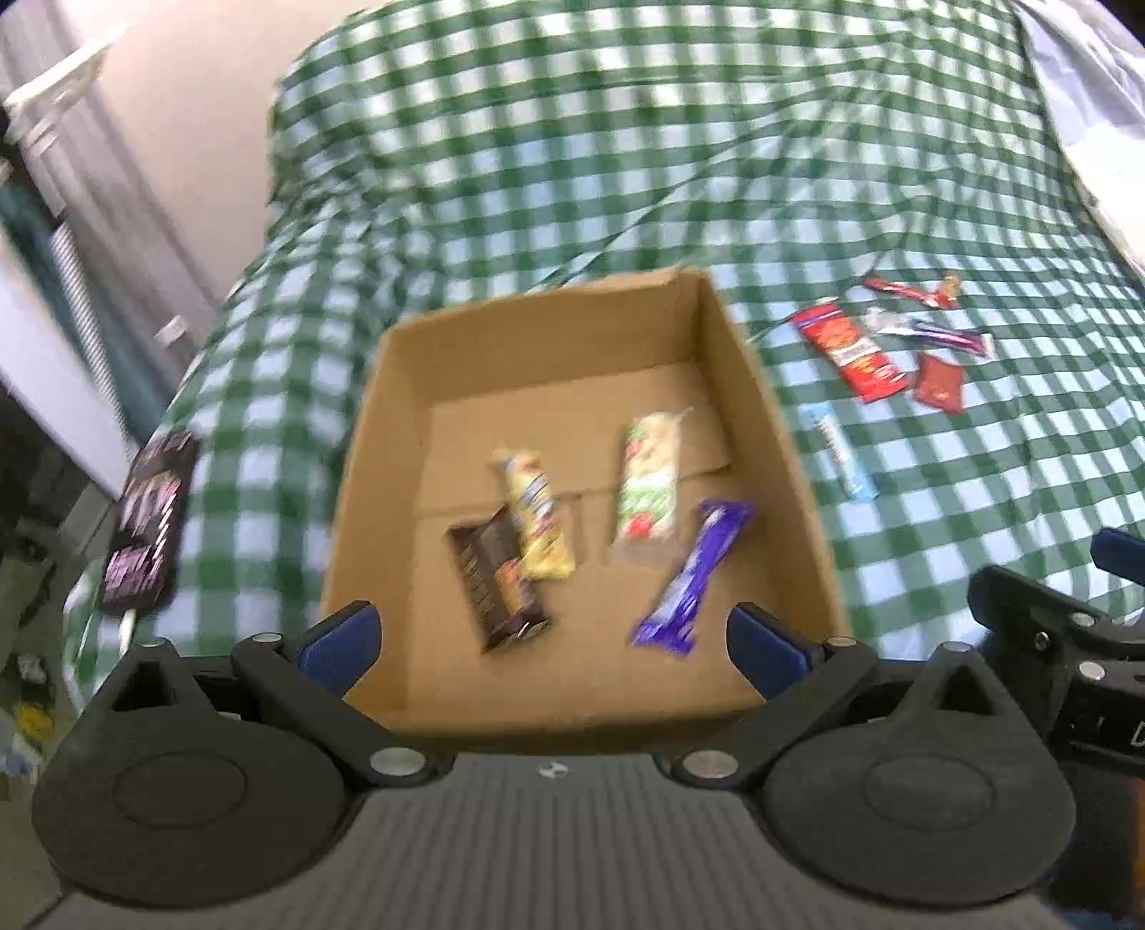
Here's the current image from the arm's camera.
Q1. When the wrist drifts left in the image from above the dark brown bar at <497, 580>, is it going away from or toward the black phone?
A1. toward

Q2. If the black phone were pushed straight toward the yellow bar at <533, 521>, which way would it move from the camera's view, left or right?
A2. right

